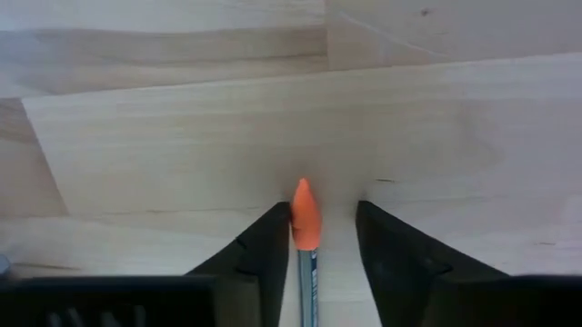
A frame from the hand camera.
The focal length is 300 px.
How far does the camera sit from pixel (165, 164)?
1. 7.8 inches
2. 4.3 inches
2
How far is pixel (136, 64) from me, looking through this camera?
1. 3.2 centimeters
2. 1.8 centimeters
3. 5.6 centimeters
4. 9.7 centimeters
4
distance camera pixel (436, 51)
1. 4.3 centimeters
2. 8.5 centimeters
2
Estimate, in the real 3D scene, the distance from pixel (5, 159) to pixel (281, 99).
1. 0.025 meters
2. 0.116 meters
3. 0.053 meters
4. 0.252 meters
2
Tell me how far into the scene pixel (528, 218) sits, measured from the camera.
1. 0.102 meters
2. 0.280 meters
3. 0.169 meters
1
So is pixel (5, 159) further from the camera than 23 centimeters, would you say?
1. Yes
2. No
2
